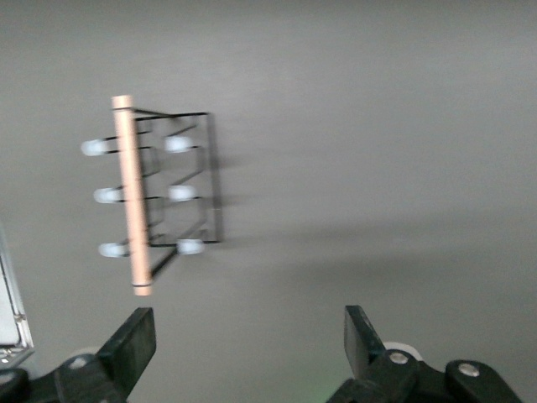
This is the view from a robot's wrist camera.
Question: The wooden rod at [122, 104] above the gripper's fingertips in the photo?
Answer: yes

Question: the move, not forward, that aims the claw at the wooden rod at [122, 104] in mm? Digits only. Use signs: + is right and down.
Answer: [-165, -161]

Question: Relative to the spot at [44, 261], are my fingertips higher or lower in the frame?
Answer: lower

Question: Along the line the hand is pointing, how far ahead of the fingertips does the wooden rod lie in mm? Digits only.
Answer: 230

